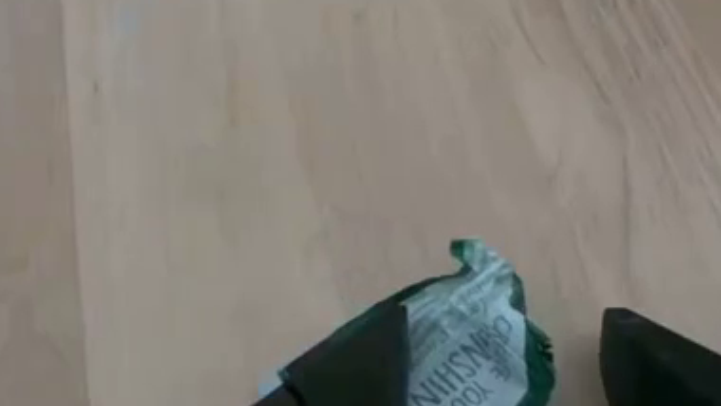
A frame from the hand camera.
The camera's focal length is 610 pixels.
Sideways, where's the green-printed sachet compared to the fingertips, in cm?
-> Left 0.6 centimeters
